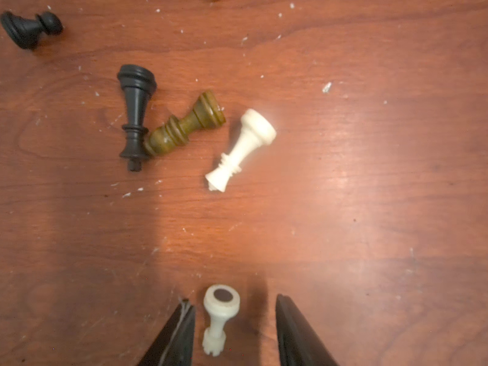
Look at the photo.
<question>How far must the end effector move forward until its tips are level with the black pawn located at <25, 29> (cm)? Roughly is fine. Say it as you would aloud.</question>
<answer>Seven centimetres.</answer>
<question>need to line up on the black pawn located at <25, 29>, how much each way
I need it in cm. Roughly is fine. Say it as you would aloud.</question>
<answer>Left: eleven centimetres; up: eleven centimetres.</answer>
